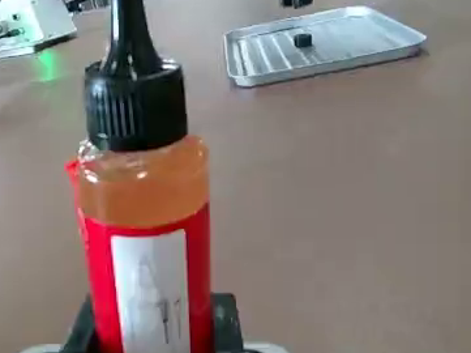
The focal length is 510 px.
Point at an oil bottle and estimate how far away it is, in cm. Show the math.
Location: (141, 177)
Endpoints: (76, 191), (208, 187)
Apparent span = sqrt((208 - 76)^2 + (191 - 187)^2) = 132 px
Physical span ≈ 3.0 cm
Depth = focal length * physical span / apparent span = 510 * 3.0 / 132 = 11.6 cm
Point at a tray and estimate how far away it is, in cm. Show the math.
Location: (355, 35)
Endpoints: (226, 61), (407, 26)
Apparent span = sqrt((407 - 226)^2 + (61 - 26)^2) = 184 px
Physical span ≈ 20.0 cm
Depth = focal length * physical span / apparent span = 510 * 20.0 / 184 = 55.4 cm
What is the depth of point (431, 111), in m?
0.361
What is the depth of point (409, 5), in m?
0.708
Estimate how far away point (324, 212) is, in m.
0.273
